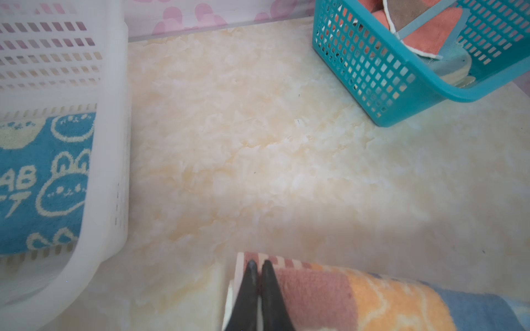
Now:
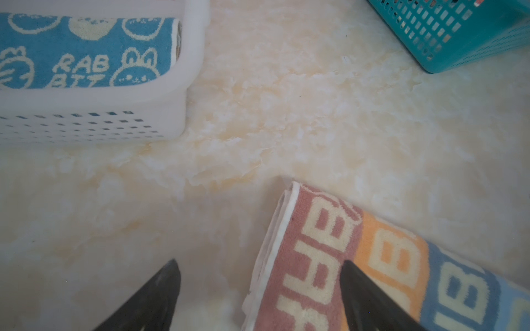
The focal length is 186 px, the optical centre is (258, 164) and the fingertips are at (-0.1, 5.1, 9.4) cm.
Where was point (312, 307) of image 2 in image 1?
out of view
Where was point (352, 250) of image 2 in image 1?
out of view
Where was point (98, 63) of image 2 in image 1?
[24, 177]
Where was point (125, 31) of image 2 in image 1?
[55, 135]
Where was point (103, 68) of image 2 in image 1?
[28, 183]
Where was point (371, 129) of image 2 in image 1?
[328, 200]
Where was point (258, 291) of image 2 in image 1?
out of view
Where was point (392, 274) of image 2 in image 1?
out of view
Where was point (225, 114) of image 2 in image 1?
[175, 207]
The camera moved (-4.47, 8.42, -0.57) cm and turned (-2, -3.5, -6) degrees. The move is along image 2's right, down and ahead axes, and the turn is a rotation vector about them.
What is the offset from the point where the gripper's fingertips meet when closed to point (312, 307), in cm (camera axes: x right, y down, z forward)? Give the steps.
Match in image 1: out of view, so can't triangulate
Estimated depth ~ 14.6 cm
Right of the camera ~ 4.2 cm
Down from the camera ~ 10.5 cm
Offset = (right, down, depth) - fingertips = (4.2, 10.5, 14.6) - (-0.1, 5.1, 9.4) = (4.3, 5.4, 5.2) cm
If I closed now, would that point be between the fingertips? no
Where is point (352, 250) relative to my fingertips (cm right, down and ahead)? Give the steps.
Match in image 1: out of view, so can't triangulate
Estimated depth ~ 16.1 cm
Right of the camera ~ 8.2 cm
Down from the camera ~ 7.0 cm
Offset = (right, down, depth) - fingertips = (8.2, 7.0, 16.1) - (-0.1, 5.1, 9.4) = (8.3, 1.9, 6.7) cm
If I closed now, would that point be between the fingertips? no
